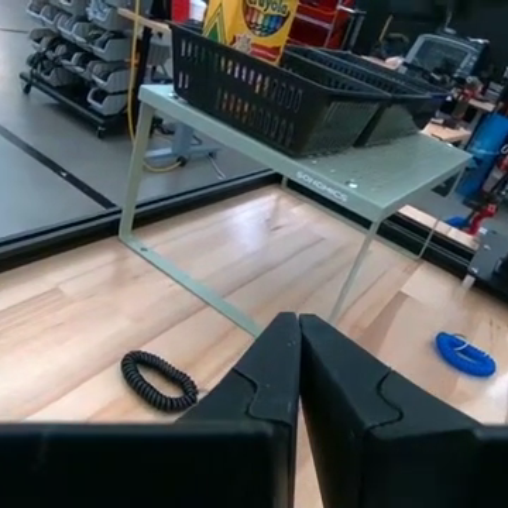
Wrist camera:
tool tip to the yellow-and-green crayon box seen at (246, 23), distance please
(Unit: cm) roughly 30.0 cm
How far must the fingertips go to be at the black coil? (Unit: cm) roughly 21.4 cm
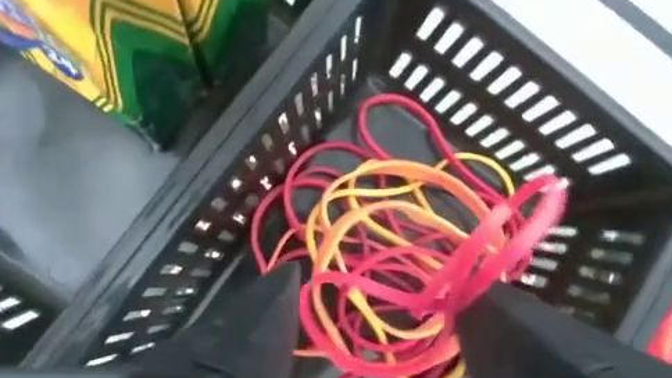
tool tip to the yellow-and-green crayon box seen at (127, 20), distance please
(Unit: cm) roughly 8.0 cm
